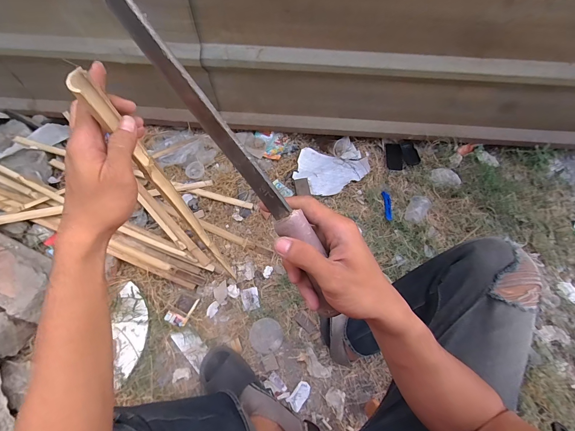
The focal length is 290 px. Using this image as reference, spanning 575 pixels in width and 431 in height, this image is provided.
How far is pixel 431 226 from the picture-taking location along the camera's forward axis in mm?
988

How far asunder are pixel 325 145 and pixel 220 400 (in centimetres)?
91.6

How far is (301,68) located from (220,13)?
0.276m

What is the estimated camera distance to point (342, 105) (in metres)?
1.107

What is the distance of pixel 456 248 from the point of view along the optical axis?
51.9 cm

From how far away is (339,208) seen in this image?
103.8 cm

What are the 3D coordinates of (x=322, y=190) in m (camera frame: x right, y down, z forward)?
(0.128, -0.092, 1.066)

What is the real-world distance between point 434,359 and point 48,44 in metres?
1.339

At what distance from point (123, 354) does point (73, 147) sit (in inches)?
29.71

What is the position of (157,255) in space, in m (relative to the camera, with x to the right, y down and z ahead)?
(-0.408, 0.127, 0.918)

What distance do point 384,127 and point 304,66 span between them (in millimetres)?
390

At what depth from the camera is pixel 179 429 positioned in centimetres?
49.5

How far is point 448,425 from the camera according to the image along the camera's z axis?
1.083 ft

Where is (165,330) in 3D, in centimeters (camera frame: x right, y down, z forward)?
(-35.4, 33.5, 84.7)

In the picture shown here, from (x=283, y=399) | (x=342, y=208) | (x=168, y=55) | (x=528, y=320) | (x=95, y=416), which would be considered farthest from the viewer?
(x=342, y=208)

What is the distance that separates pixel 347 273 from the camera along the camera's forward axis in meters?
0.250

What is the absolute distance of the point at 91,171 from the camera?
0.267 m

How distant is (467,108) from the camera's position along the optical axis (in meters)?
1.106

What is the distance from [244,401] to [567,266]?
43.36 inches

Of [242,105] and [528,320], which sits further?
[242,105]

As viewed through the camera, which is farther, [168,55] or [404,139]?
[404,139]

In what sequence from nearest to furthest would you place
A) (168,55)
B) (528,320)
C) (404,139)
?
(168,55) → (528,320) → (404,139)
